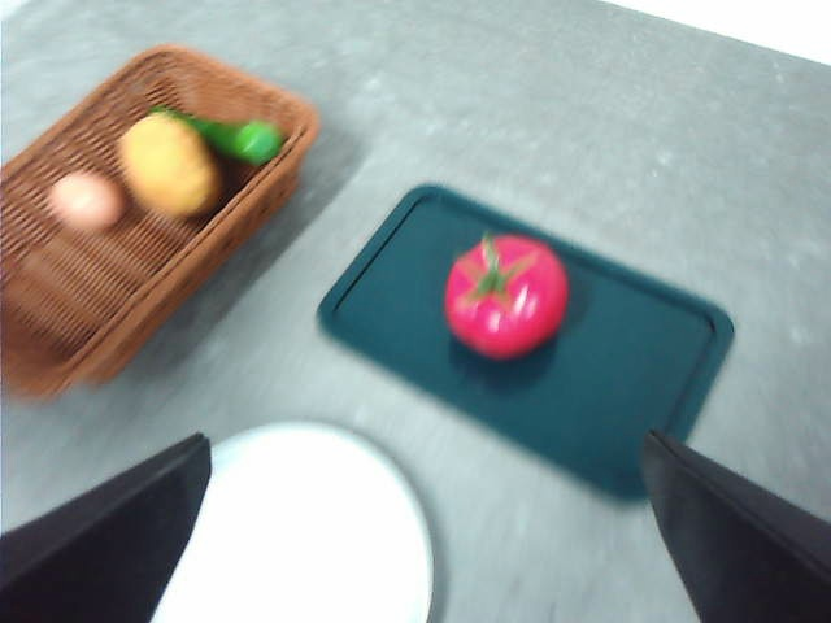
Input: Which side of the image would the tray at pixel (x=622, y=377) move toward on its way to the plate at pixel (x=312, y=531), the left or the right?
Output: left
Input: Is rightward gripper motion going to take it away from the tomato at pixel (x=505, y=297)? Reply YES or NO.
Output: NO
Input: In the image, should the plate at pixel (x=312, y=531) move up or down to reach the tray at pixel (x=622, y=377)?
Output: up
